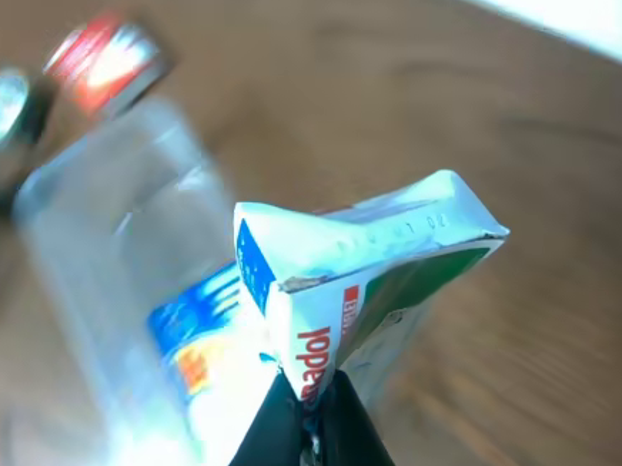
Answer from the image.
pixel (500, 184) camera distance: 390 millimeters
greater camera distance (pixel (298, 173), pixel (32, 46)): pixel (32, 46)
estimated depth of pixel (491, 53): 420 millimeters
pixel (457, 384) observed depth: 357 millimeters
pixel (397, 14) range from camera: 448 millimeters
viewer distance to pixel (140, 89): 467 millimeters
